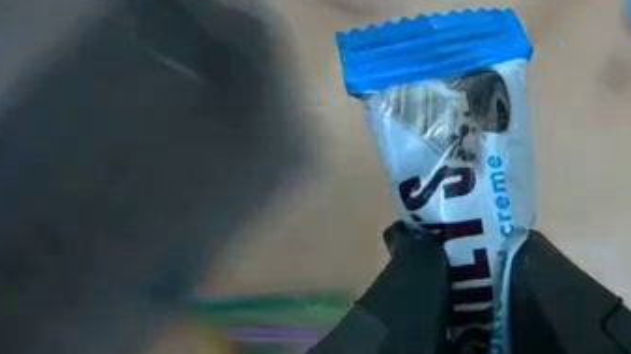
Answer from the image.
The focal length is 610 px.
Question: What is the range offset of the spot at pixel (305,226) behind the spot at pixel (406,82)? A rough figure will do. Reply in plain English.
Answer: The spot at pixel (305,226) is farther by 155 millimeters.

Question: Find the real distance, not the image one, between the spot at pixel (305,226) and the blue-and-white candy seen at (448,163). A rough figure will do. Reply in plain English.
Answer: I'd say 162 millimeters.

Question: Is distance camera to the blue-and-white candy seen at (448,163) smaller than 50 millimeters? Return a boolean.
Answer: false

